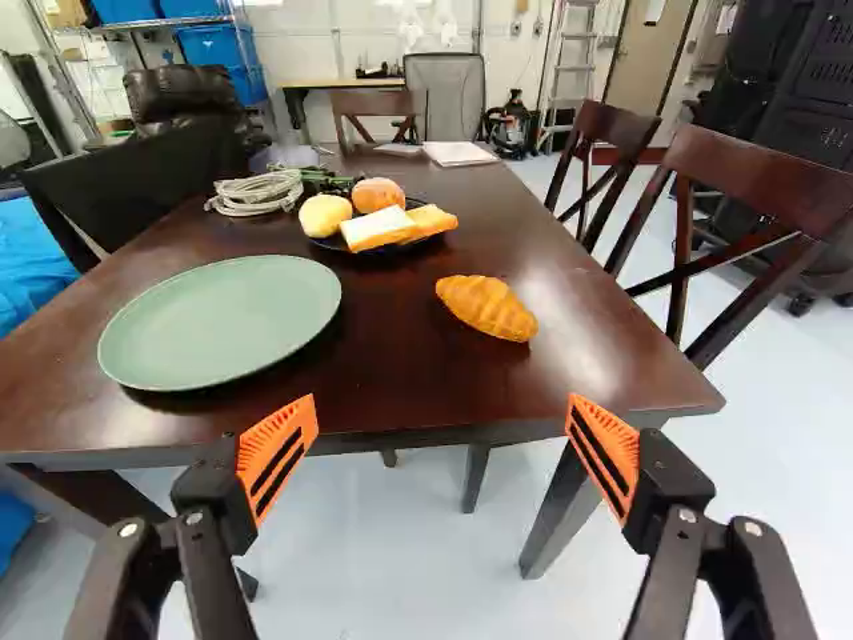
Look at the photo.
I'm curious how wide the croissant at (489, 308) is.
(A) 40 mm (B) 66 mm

(B)

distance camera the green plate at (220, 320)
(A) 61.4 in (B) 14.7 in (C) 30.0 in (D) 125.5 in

(B)

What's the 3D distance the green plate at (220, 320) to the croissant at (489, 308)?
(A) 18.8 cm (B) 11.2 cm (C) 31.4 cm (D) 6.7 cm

(C)

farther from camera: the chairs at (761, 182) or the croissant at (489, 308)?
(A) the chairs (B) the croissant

(A)

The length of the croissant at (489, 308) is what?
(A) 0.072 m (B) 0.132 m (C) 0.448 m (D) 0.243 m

(B)

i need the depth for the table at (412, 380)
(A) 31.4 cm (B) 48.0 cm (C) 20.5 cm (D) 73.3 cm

(A)

